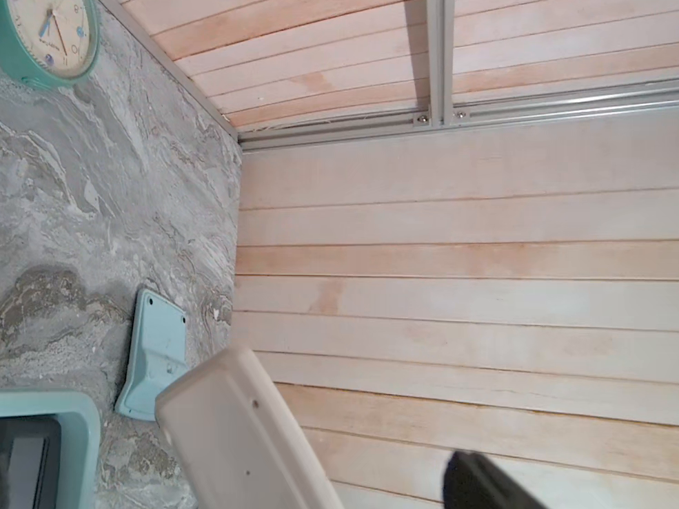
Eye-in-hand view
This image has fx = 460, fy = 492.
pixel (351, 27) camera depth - 25.4 inches.
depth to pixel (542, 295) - 32.4 inches.
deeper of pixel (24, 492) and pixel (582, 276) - Pixel (582, 276).
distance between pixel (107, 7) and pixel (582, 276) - 30.3 inches.
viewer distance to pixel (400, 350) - 33.5 inches.
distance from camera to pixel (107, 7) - 19.5 inches.
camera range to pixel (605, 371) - 31.4 inches.
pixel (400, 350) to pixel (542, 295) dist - 9.0 inches.
